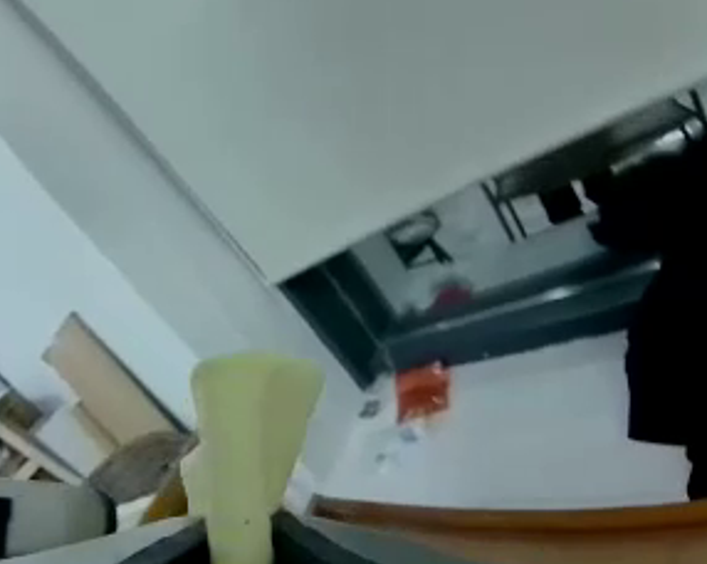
Subtracting the depth of the cloth @ [245, 446] from that of pixel [517, 147] gives 345 mm.
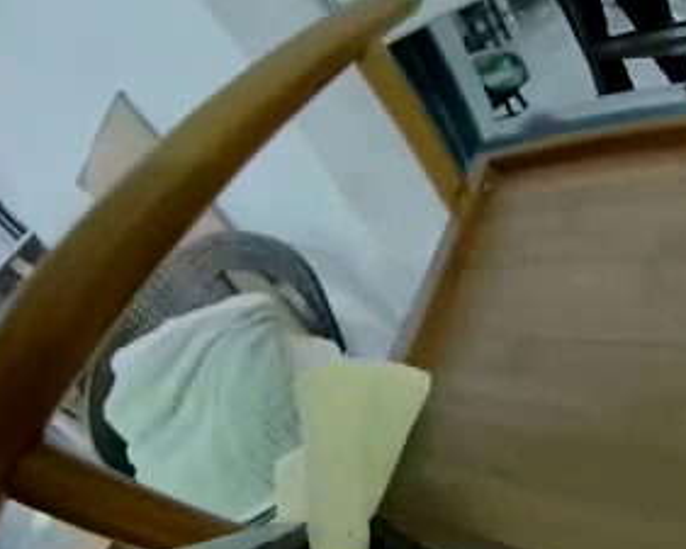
Subtracting the depth of pixel [127, 389] from that of pixel [40, 146] gives 478 mm.
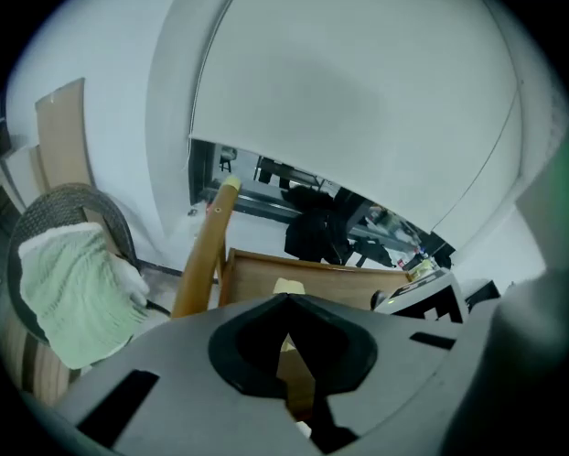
Subtracting the depth of pixel [350, 140] from that of pixel [356, 260] gives 397 mm.
